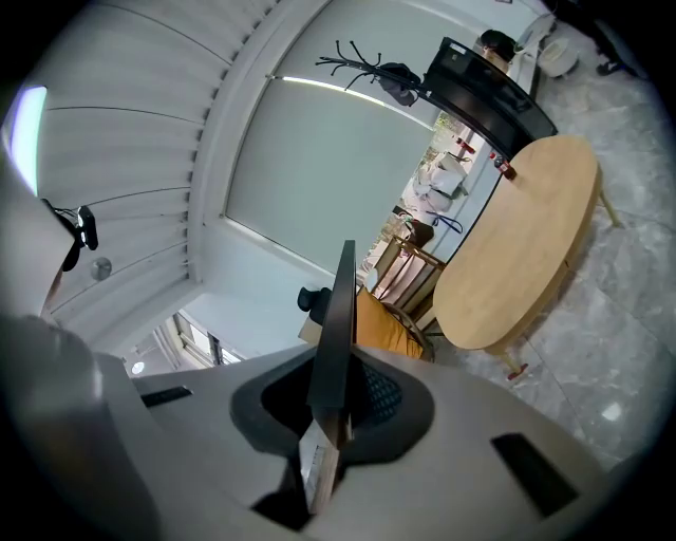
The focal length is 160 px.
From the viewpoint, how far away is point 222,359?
143.43 inches

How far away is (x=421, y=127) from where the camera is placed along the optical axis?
41.12 inches

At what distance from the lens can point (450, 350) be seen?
921 mm

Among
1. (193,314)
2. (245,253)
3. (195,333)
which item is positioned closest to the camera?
(245,253)

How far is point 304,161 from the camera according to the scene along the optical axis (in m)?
1.366

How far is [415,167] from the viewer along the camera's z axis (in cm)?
121.0

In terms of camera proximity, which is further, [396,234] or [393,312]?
[396,234]

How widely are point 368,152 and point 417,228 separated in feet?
2.655

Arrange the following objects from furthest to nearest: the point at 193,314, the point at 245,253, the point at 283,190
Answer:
1. the point at 193,314
2. the point at 245,253
3. the point at 283,190

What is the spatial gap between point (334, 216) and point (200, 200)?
61.51 inches

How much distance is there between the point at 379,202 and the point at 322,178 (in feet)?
1.935

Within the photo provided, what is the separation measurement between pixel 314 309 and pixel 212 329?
8.084ft

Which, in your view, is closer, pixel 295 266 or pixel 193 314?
pixel 295 266

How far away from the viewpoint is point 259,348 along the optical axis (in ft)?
7.714

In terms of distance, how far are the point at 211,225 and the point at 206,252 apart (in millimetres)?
422

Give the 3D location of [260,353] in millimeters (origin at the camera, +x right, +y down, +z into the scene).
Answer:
(-1355, 1490, 2415)

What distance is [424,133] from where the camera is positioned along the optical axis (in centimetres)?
106.5

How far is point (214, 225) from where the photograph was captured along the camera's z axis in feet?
5.271

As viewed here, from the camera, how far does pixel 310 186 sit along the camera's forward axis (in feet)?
4.788

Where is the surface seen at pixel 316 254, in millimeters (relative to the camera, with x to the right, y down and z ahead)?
(-245, -148, 1740)

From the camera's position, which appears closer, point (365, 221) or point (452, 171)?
point (452, 171)

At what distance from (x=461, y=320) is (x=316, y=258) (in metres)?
1.471

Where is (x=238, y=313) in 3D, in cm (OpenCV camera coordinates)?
(-149.7, 68.3, 210.8)
